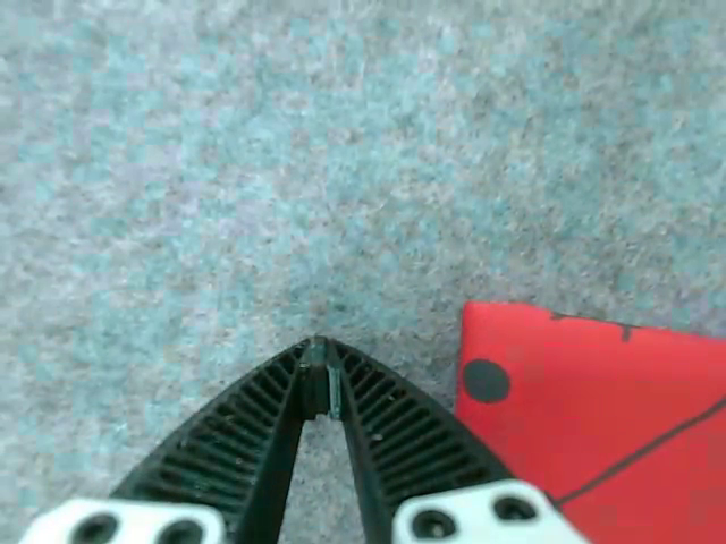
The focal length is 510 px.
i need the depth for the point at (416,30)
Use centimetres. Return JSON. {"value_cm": 10.8}
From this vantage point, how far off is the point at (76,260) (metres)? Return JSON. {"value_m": 0.112}
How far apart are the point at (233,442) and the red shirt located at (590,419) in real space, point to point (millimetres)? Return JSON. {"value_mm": 85}
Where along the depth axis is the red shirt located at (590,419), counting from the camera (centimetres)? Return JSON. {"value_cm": 12.4}
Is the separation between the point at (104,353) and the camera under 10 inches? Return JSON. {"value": true}
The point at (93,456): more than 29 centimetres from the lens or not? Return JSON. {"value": false}
